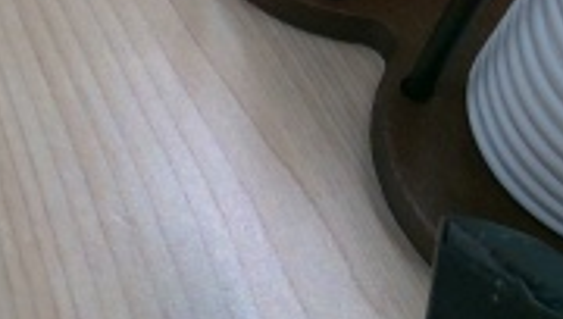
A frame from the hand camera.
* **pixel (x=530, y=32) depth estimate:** 159 millimeters
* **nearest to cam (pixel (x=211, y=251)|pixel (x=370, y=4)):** pixel (x=211, y=251)
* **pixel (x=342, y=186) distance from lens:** 181 millimeters
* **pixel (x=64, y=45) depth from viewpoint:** 188 millimeters
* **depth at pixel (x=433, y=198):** 171 millimeters
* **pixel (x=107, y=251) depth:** 159 millimeters
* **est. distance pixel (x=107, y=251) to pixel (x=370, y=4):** 99 millimeters
